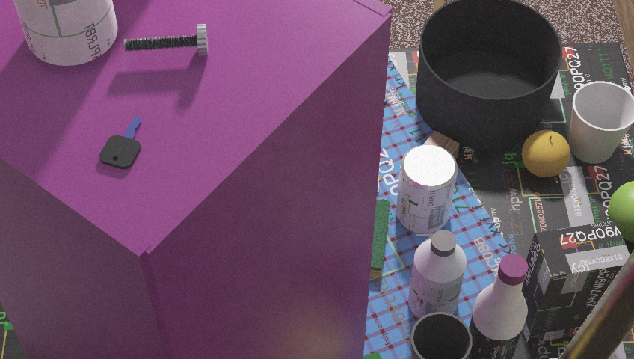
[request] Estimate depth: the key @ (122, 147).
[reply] 0.73 meters.
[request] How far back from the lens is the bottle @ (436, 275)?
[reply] 1.25 meters.
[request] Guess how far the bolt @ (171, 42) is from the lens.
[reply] 0.77 meters.
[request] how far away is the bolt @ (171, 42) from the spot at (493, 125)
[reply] 0.76 meters.
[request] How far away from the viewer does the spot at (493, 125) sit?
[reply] 1.45 meters.
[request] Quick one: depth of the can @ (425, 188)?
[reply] 1.32 meters.
